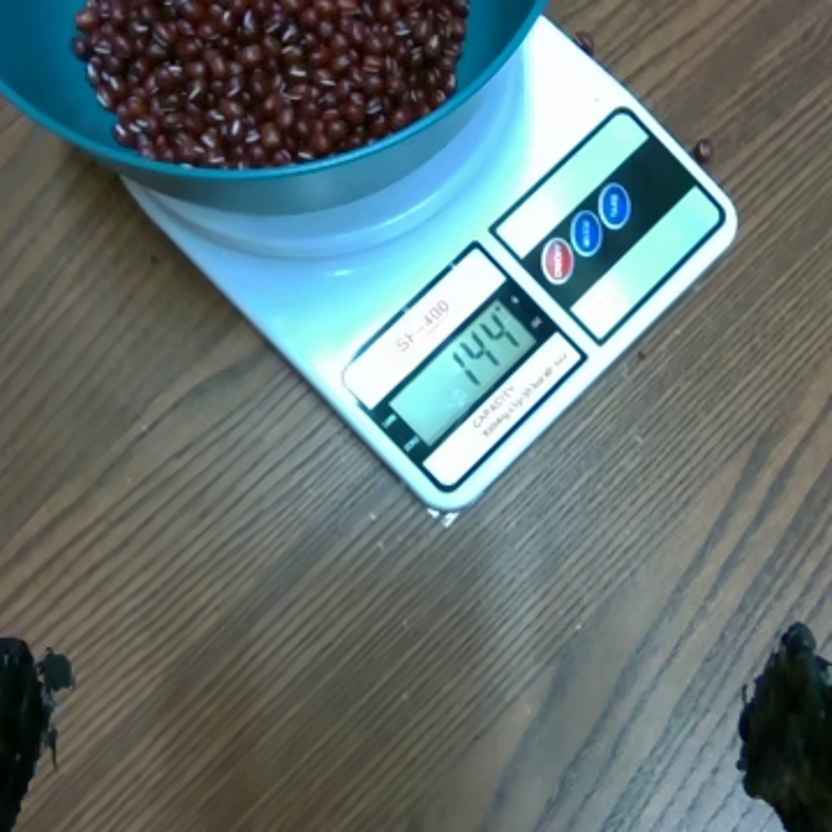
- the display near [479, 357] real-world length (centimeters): 5.1
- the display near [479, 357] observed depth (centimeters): 25.4
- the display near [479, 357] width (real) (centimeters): 2.1
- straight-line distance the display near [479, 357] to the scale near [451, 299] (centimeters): 2.2
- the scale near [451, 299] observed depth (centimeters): 25.5
